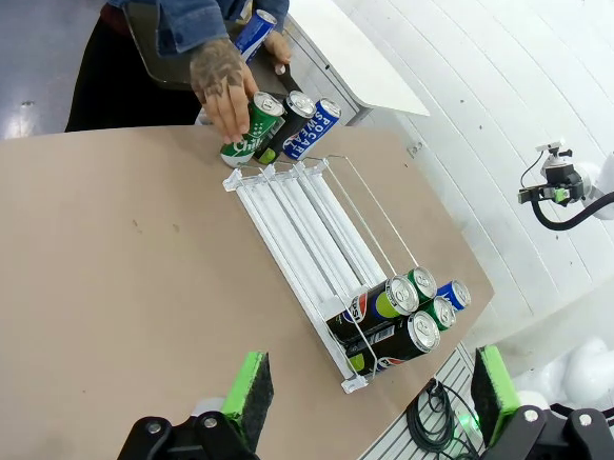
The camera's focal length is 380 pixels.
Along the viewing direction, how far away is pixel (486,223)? About 191.3 centimeters
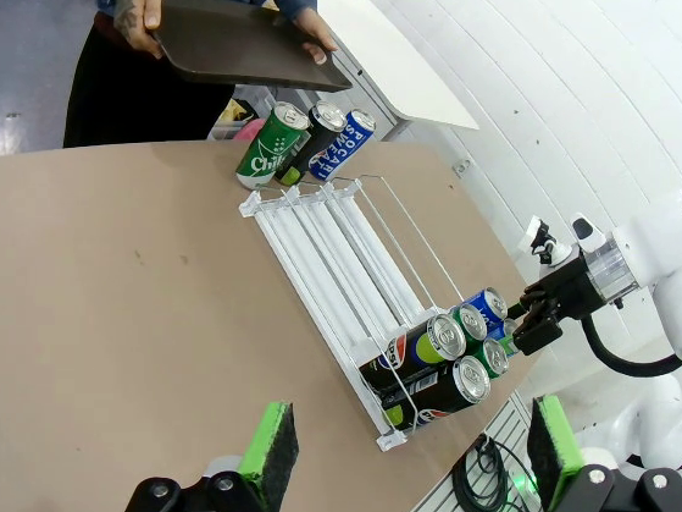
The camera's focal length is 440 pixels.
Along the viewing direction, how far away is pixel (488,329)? About 60.0 centimeters
